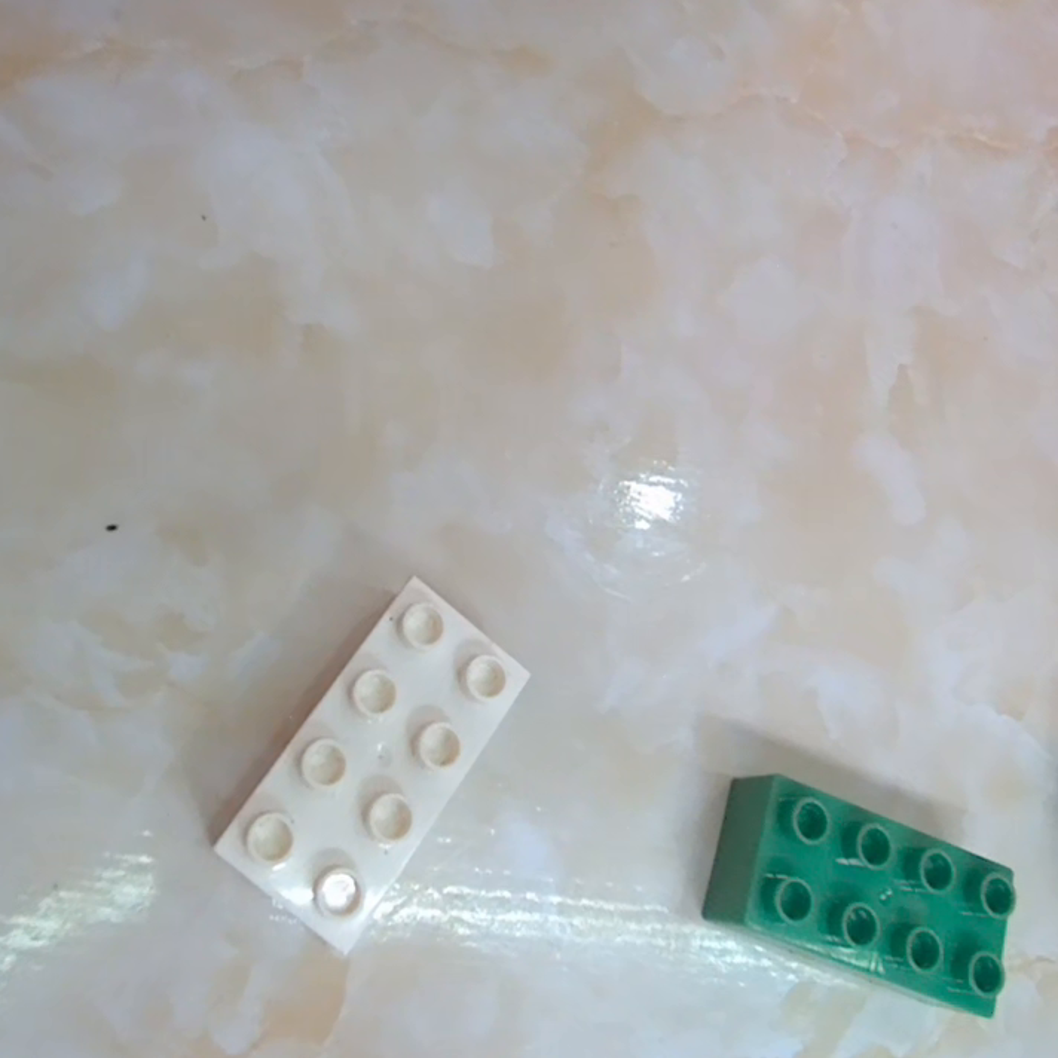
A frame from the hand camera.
The estimated width of the dark green two-by-four brick near (832, 878) is 31 mm.
